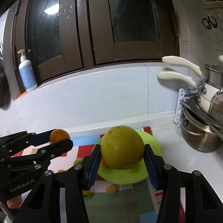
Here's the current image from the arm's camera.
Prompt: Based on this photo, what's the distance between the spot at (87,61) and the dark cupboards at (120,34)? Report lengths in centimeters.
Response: 16.1 cm

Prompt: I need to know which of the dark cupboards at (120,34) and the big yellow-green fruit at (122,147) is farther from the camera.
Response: the dark cupboards

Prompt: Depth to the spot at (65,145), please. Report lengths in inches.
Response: 5.1 in

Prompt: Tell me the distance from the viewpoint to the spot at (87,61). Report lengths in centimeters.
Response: 35.7 cm

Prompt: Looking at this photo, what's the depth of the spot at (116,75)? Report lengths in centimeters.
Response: 32.5 cm

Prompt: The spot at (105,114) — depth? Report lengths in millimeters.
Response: 395 mm

